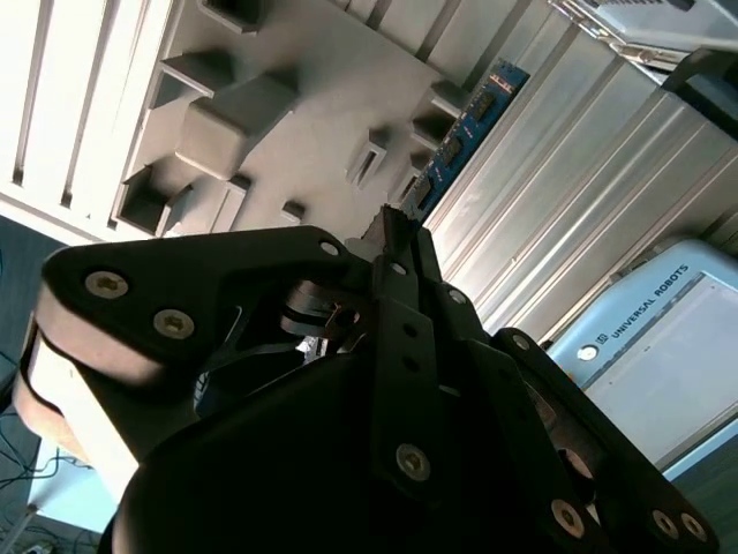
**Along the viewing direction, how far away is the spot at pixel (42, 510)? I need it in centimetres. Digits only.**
187

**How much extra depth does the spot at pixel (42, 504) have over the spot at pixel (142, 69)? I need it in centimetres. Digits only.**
152

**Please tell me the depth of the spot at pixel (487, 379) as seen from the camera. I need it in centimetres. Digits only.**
9

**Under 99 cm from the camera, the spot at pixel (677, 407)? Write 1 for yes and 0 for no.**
1

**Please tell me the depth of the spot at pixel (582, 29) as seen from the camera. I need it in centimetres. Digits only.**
29

